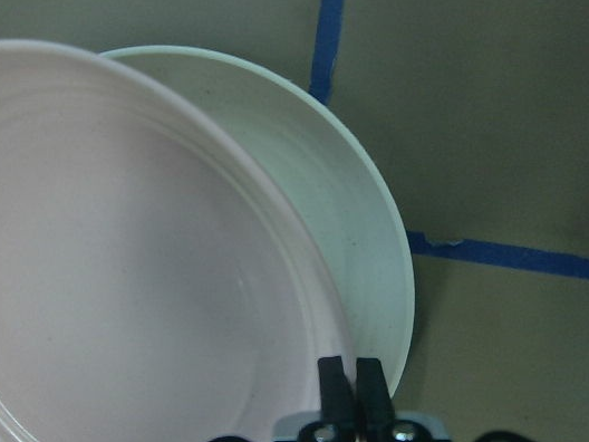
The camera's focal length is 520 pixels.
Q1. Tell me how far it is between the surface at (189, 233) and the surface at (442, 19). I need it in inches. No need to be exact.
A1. Around 5 inches.

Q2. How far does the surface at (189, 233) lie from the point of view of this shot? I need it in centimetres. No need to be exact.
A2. Around 18 centimetres.

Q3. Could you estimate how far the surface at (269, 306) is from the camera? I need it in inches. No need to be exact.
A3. Around 7 inches.

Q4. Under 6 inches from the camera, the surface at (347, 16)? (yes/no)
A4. No.

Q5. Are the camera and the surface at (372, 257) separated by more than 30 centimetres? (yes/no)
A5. No.

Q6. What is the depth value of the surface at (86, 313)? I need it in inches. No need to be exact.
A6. Around 8 inches.

